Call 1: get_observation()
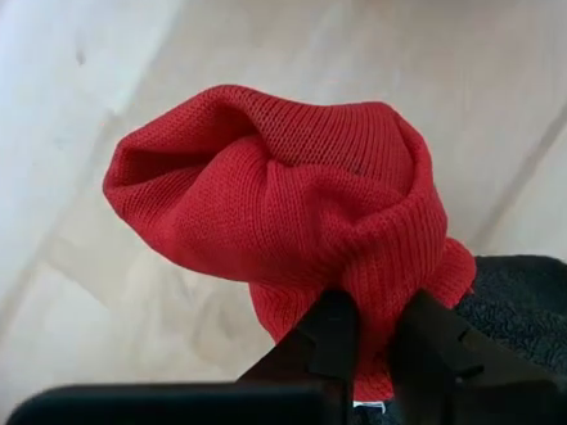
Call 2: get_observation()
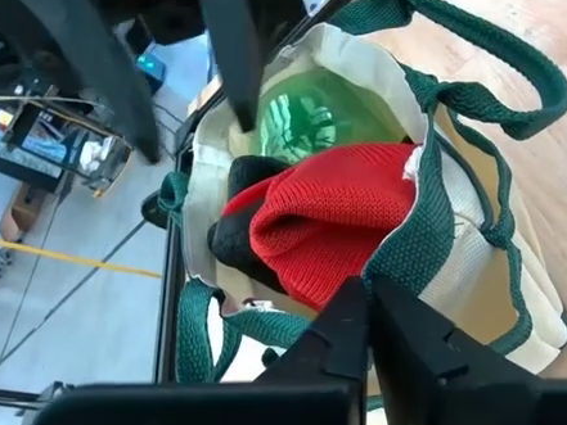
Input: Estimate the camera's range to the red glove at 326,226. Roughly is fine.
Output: roughly 13 cm
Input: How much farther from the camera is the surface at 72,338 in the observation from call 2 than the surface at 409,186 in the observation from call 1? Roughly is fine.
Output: 315 cm
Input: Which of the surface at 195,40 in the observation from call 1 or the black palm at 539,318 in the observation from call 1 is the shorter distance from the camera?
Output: the black palm at 539,318 in the observation from call 1
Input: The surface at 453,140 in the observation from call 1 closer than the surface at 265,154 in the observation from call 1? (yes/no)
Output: no
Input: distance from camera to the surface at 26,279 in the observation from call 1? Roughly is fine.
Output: roughly 25 cm
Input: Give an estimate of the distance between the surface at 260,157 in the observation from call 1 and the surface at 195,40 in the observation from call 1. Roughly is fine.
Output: roughly 16 cm
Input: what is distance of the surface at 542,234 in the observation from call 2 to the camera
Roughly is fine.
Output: roughly 22 cm
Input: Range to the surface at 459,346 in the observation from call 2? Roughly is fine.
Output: roughly 6 cm
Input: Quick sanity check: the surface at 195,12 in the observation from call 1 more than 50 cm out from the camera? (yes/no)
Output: no
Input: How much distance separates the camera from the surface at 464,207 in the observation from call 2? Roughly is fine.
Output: roughly 12 cm
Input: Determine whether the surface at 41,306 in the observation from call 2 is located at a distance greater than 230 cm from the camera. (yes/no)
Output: yes
